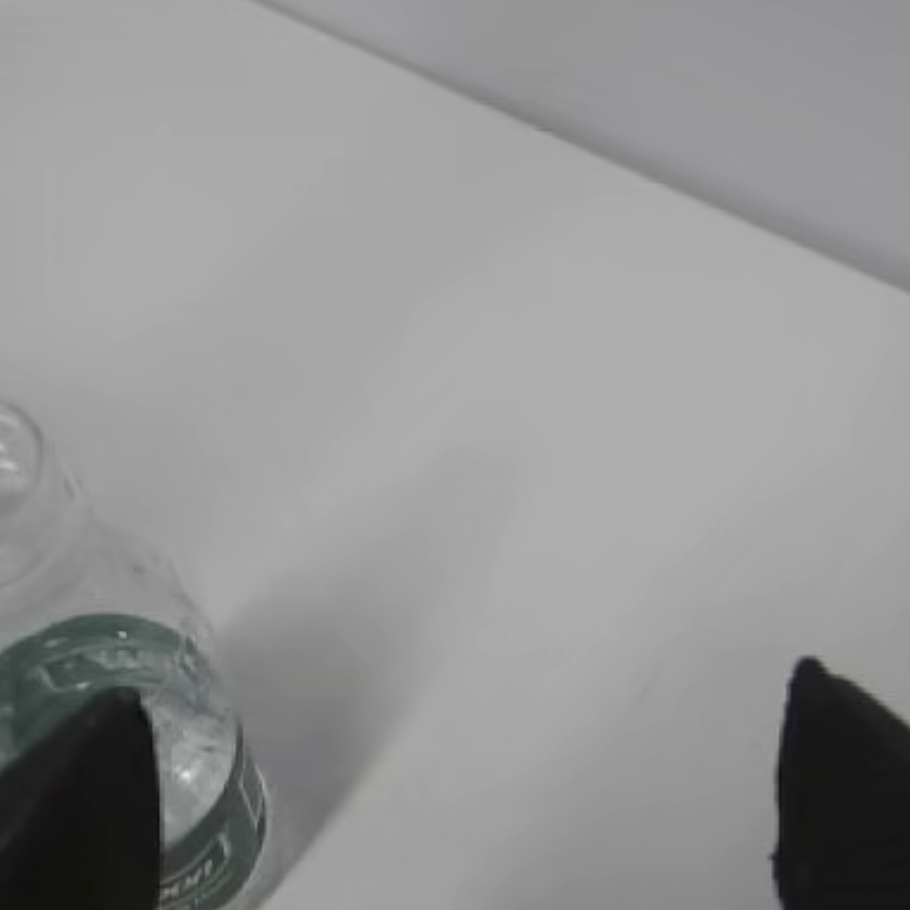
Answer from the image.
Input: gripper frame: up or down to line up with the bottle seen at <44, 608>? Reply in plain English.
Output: To aim directly at the bottle seen at <44, 608>, the end effector must shift, in its own frame, down.
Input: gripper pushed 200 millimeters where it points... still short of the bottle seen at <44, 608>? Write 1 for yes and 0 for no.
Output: 0
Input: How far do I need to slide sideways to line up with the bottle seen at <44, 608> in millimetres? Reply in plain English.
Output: For the fingers to line up with the bottle seen at <44, 608>, the hand should shift 72 millimeters to the left.
